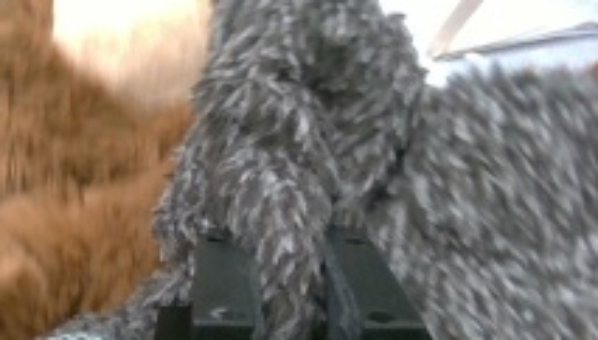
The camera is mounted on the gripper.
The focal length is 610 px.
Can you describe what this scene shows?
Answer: A gripper's two dark fingers reach in from the bottom, with fluffy grey material between and around them. Brown furry material with a pale patch is on the left, and there is something white in the upper right.
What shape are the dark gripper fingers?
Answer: They are flat and roughly rectangular, like two narrow plates.
For this image, determine the depth of the spot seen at [299, 257].
Answer: About 9.2cm.
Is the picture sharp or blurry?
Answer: The picture is blurry, with streaks that look like motion blur, especially toward the sides.
quick q: the point at [282, 23] under 30cm from the cam?
Answer: yep
What's the distance to the point at [338, 226] from the camera position?
Answer: It's 10.7cm away.
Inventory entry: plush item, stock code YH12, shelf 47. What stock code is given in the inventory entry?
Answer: The stock code is YH12.
